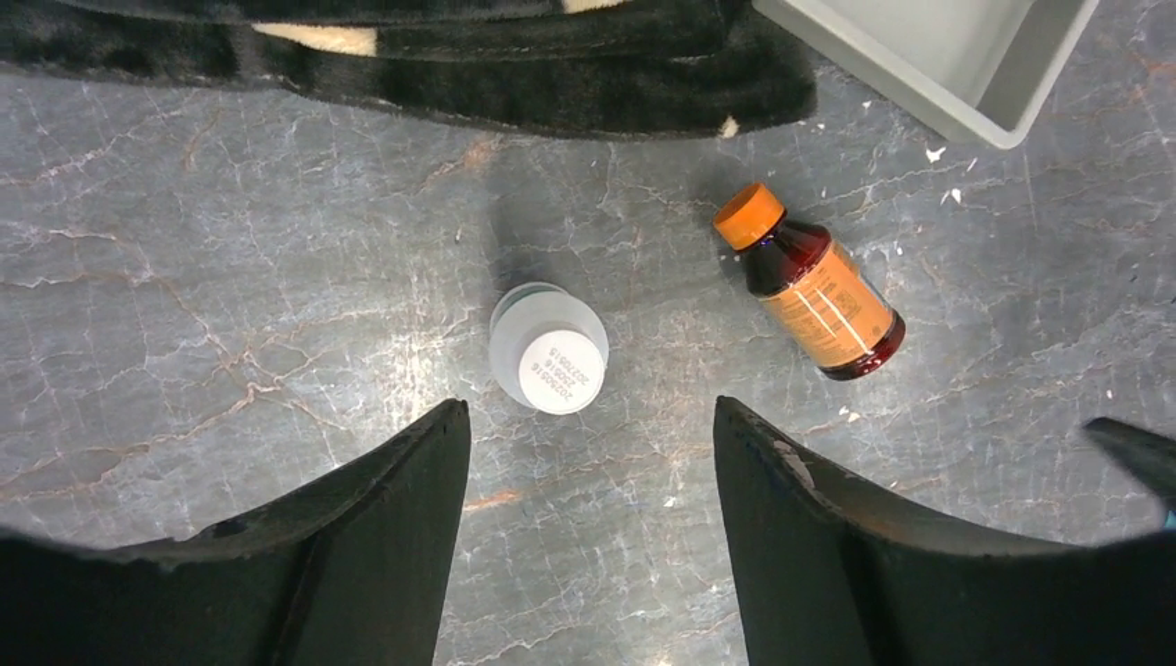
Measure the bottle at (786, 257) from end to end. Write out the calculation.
Actual span ≈ 10.1 cm
Edges: (734, 199), (881, 364)
Span in the image = sqrt((881 - 734)^2 + (364 - 199)^2) = 221 px
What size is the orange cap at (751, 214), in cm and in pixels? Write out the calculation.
Actual span ≈ 2.8 cm
Edges: (724, 238), (773, 195)
Span in the image = sqrt((773 - 724)^2 + (238 - 195)^2) = 65 px
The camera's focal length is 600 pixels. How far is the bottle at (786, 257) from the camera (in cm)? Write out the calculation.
Depth = focal length * actual span / span in the image = 600 * 10.1 / 221 = 27.4 cm
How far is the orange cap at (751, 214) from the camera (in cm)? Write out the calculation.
Depth = focal length * actual span / span in the image = 600 * 2.8 / 65 = 25.8 cm
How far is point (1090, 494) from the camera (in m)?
0.36
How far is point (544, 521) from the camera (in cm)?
30.9
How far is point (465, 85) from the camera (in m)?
0.26
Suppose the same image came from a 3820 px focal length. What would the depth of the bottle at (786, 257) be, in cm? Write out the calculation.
Depth = focal length * actual span / span in the image = 3820 * 10.1 / 221 = 174.6 cm
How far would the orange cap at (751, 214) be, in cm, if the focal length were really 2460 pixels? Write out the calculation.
Depth = focal length * actual span / span in the image = 2460 * 2.8 / 65 = 106.0 cm
